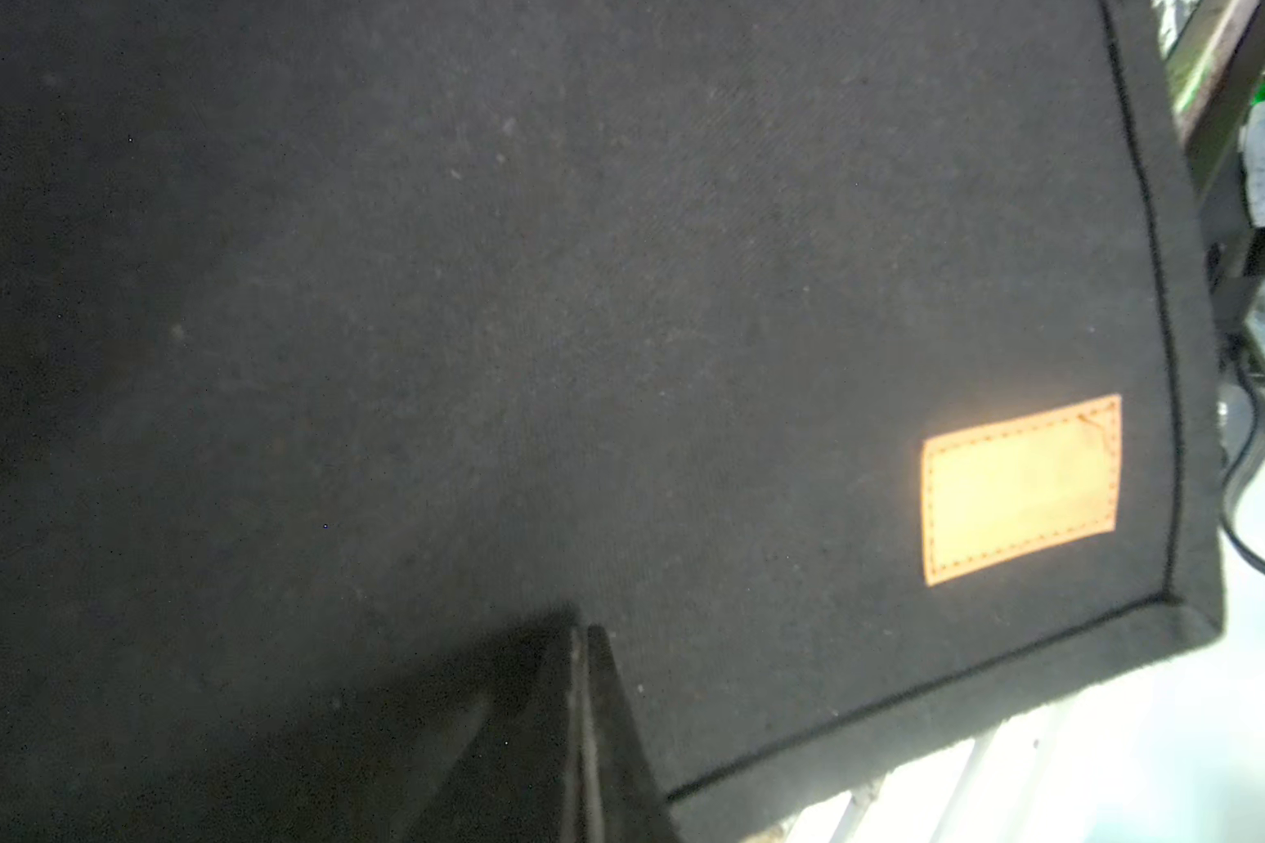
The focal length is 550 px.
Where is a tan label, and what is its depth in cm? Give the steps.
Location: (1016, 479)
Opposite edges: (1007, 421), (1037, 549)
Span in pixels = sqrt((1037 - 1007)^2 + (549 - 421)^2) = 131 px
Physical span: about 2.9 cm
Distance = focal length * physical span / span in pixels = 550 * 2.9 / 131 = 12.2 cm
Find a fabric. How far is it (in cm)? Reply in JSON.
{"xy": [432, 254], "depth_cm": 8.2}
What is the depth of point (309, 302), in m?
0.078
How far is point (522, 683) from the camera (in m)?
0.092
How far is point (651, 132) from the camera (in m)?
0.090
